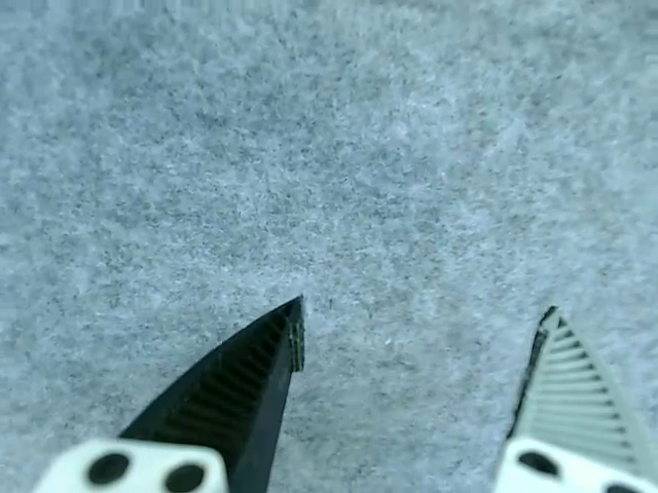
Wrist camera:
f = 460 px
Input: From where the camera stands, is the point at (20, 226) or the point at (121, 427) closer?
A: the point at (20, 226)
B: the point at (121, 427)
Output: A
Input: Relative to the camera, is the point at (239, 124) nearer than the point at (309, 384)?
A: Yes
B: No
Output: A
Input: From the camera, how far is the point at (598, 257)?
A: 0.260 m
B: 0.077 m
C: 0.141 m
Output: C
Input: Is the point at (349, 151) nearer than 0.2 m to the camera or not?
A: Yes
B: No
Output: A
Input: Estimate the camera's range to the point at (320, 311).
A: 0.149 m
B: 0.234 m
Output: A
